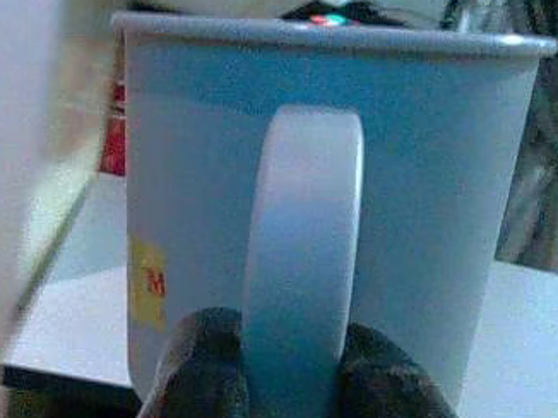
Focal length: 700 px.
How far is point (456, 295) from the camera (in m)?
0.12
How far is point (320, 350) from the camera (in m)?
0.08
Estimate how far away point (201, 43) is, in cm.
10.3
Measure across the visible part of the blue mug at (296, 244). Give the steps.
Real size ≈ 6.7 cm
Opposite edges: (130, 234), (492, 256)
Apparent size = sqrt((492 - 130)^2 + (256 - 234)^2) = 363 px
